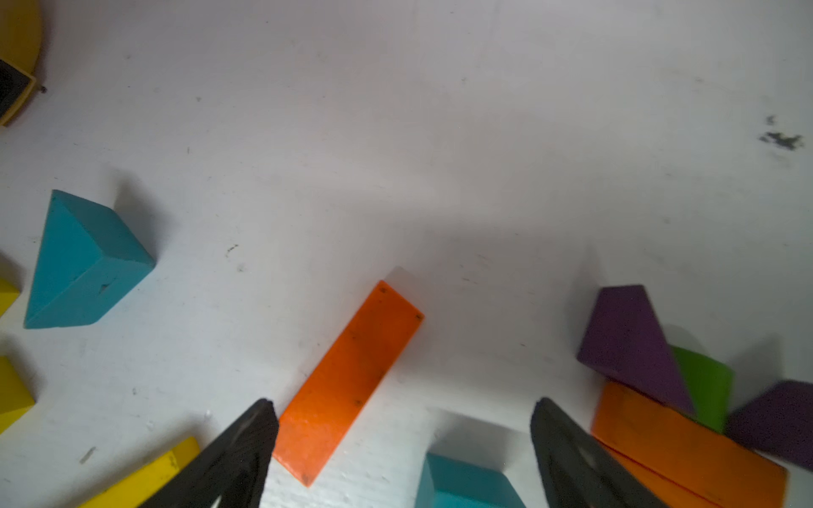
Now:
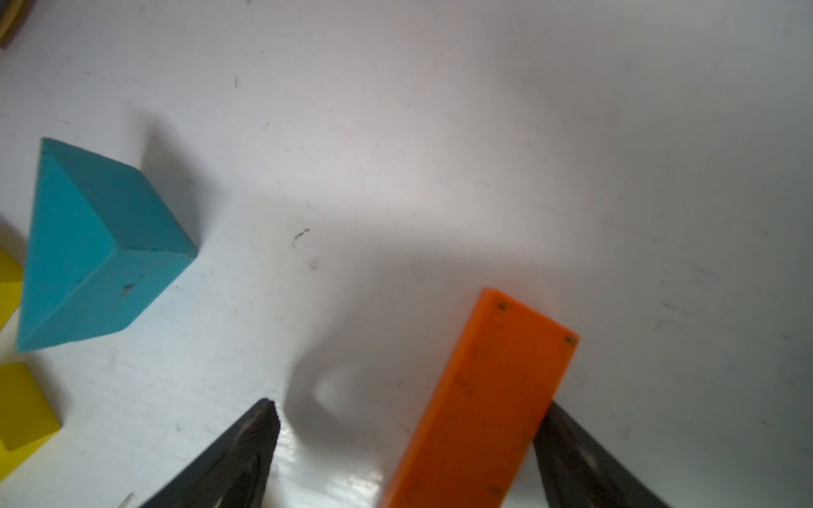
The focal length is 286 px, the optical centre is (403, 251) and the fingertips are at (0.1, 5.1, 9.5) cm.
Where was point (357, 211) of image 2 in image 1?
[271, 232]
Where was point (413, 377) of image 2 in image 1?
[310, 337]
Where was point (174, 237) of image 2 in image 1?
[139, 253]
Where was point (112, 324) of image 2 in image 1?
[89, 315]
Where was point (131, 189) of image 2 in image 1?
[109, 221]
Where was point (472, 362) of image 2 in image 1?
[359, 320]
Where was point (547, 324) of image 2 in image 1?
[406, 304]
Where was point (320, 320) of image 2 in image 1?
[246, 305]
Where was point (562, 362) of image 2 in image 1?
[412, 329]
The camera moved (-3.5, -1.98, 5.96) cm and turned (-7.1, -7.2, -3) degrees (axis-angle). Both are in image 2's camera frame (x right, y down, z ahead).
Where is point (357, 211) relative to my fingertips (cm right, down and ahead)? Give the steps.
Same point in image 1: (271, 232)
Lens distortion: small
Without the rotation = (271, 232) rotated by (7.1, 7.2, 3) degrees = (313, 192)
Parallax in x = 313 - 357 = -44 px
Pixels from centre = 313 - 403 = -90 px
Depth = (focal length * move right - pixels from centre * move ahead) / parallax = (286 * (-3.5) - (-90) * 5.96) / (-44) = (-1001 - (-536.4)) / (-44) = -464.6 / (-44) = 10.6 cm
Right of the camera = (x - centre x) * depth / focal length = (357 - 403) * 10.6 / 286 = -1.7 cm
Down from the camera = (y - centre y) * depth / focal length = (211 - 251) * 10.6 / 286 = -1.5 cm
From the fingertips = (right, down, depth) - fingertips = (-1.7, -1.5, 10.6) - (0.1, 5.1, 9.5) = (-1.8, -6.6, 1.1) cm
Between the fingers? no
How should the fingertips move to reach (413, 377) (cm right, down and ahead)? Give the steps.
Same point in image 1: (310, 337)
Lens distortion: small
Without the rotation = (310, 337) rotated by (7.1, 7.2, 3) degrees = (347, 294)
Parallax in y = 294 - 377 = -83 px
Pixels from centre = 294 - 251 = 43 px
Depth = (focal length * move down - pixels from centre * move ahead) / parallax = (286 * (-1.98) - 43 * 5.96) / (-83) = (-566.28 - 256.28) / (-83) = -822.56 / (-83) = 9.9 cm
Right of the camera: about 0.3 cm
Down from the camera: about 4.1 cm
From the fingertips = (right, down, depth) - fingertips = (0.3, 4.1, 9.9) - (0.1, 5.1, 9.5) = (0.2, -1.0, 0.4) cm
Between the fingers? maybe
